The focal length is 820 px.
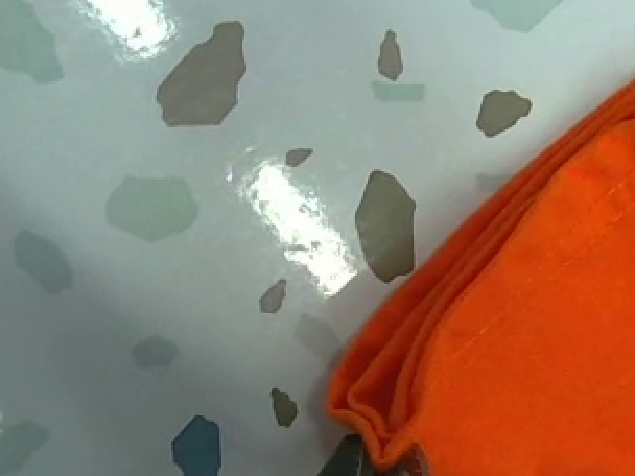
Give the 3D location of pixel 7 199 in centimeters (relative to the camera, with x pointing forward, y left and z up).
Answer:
(14.1, 5.0, 0.6)

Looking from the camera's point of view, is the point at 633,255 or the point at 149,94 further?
the point at 633,255

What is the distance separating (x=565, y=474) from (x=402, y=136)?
80 mm

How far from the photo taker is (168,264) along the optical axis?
148 mm

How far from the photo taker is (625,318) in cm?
17.0

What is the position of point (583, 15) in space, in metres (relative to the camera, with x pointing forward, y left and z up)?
(0.166, -0.055, 0.045)

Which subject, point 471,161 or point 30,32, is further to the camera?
point 471,161

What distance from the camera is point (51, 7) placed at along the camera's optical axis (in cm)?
14.0

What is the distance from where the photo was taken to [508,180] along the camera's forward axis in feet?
0.54

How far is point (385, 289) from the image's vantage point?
0.16 meters

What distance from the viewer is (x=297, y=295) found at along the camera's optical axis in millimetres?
155

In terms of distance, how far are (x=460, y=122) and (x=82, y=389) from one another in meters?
0.09

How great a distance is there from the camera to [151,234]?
147 mm

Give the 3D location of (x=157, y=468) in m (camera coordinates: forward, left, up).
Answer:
(0.151, 0.029, -0.043)

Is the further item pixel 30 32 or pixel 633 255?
pixel 633 255

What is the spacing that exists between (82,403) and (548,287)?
9.3 centimetres

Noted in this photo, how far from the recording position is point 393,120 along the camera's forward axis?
0.516ft

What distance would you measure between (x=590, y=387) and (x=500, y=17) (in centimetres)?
7.9

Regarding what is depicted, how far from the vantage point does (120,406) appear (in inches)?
5.84
